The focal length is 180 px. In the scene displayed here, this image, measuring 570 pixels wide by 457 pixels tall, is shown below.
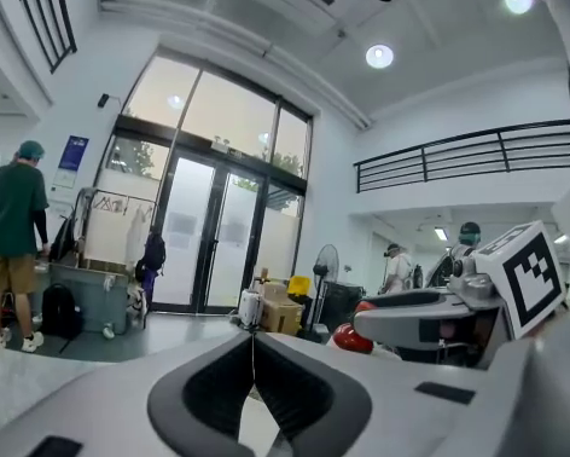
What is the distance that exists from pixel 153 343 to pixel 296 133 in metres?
4.484

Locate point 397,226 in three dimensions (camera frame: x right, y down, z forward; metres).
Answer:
(3.282, -0.091, 5.077)

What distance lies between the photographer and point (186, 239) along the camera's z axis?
2.439 metres

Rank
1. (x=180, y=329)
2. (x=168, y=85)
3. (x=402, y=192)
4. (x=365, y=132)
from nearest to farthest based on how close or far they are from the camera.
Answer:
1. (x=180, y=329)
2. (x=168, y=85)
3. (x=402, y=192)
4. (x=365, y=132)

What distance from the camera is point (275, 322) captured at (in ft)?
7.703

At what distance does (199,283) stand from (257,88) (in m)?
3.933

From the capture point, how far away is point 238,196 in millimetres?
2982

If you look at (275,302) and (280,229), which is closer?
(275,302)

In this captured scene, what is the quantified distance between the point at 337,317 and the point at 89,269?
3929 mm

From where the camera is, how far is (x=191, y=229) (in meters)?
2.489

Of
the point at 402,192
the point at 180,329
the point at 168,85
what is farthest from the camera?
the point at 402,192

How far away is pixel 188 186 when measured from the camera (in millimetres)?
2490

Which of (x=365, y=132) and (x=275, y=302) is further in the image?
(x=365, y=132)

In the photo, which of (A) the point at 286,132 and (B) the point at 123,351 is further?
(A) the point at 286,132

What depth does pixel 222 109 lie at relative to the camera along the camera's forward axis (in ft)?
9.425

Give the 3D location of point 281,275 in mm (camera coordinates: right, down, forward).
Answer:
(-46, 902, 3495)

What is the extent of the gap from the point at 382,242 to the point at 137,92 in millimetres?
6661

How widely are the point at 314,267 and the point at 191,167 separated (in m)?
2.525

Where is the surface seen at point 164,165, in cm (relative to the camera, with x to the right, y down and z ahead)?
(-172.4, -97.8, 228.1)

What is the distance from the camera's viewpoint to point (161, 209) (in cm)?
221.2

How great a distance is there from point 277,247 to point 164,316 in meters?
2.246

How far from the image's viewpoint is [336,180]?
4.056 m

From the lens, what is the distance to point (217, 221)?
274.9 centimetres
